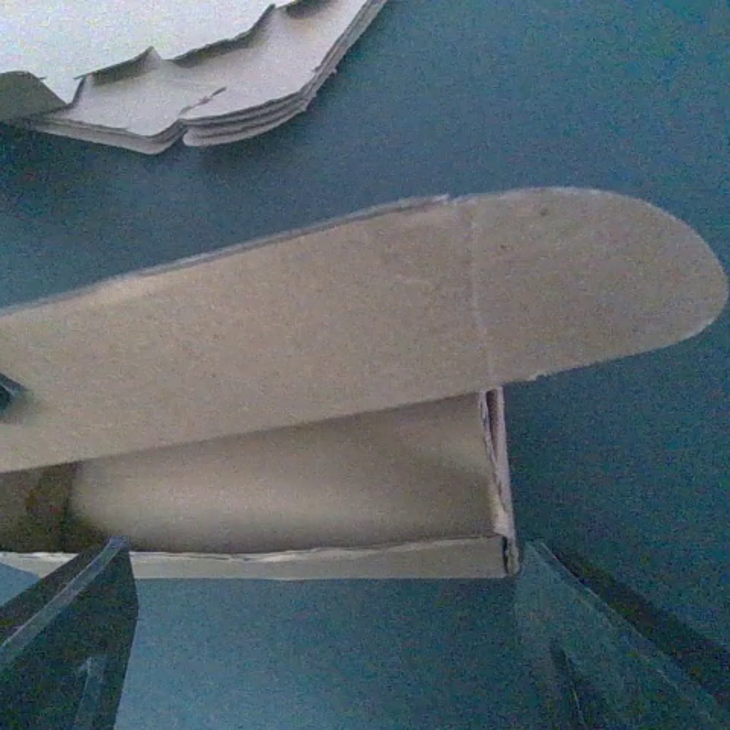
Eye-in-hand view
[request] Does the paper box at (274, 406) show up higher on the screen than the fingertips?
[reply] Yes
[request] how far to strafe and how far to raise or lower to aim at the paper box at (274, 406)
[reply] Left 1.1 centimetres, up 1.1 centimetres
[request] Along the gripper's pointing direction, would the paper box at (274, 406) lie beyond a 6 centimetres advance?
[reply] No
